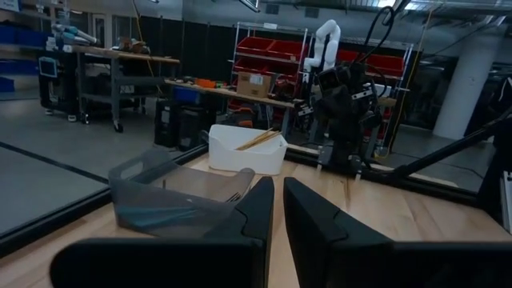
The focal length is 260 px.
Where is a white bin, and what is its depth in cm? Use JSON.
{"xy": [262, 158], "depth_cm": 62.5}
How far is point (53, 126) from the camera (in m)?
3.120
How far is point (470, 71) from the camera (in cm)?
444.3
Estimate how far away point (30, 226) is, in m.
0.324
